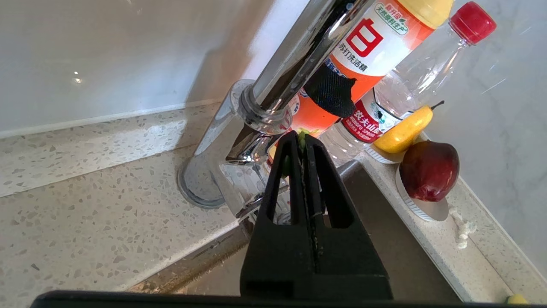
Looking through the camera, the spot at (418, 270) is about 39.3 centimetres away.
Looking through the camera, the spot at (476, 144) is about 42.0 centimetres away.
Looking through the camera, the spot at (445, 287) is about 37.4 centimetres away.
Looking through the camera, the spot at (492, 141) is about 40.7 centimetres away.
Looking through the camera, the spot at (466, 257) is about 40.0 centimetres away.
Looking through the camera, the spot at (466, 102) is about 41.3 centimetres away.
